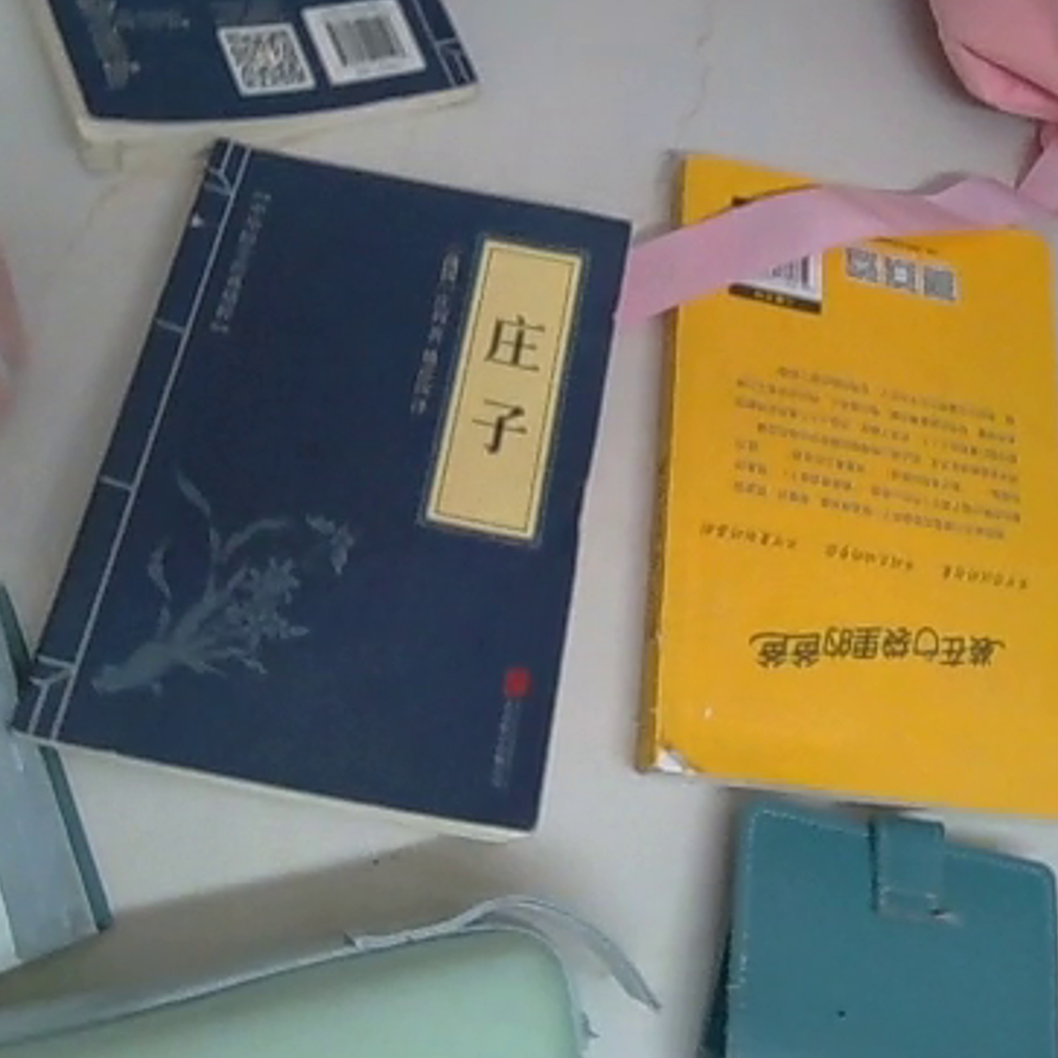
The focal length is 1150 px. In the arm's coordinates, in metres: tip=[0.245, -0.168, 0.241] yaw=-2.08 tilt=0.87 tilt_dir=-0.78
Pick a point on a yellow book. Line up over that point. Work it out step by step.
Yellow book: at (864, 572)
Spot straight below the gripper: (284, 906)
Offset right in the picture ≈ 0.169 m
Offset up in the picture ≈ 0.097 m
Picture right, in the arm's axes = (cos(yaw), sin(yaw)) = (cos(-2.08), sin(-2.08)) = (-0.487, -0.873)
Picture up, in the arm's axes = (-sin(yaw), cos(yaw)) = (0.873, -0.487)
Move = offset right × picture right + offset up × picture up = 0.169 × (-0.487, -0.873) + 0.097 × (0.873, -0.487) = (0.002, -0.195) m
Target = tip + move = (0.245, -0.168) + (0.002, -0.195) = (0.247, -0.363) m
Distance to move = √(0.002² + (-0.195)²) = 0.195 m
Lined up to begin with (within 0.02 m)? 0.195 ≥ 0.02, so no
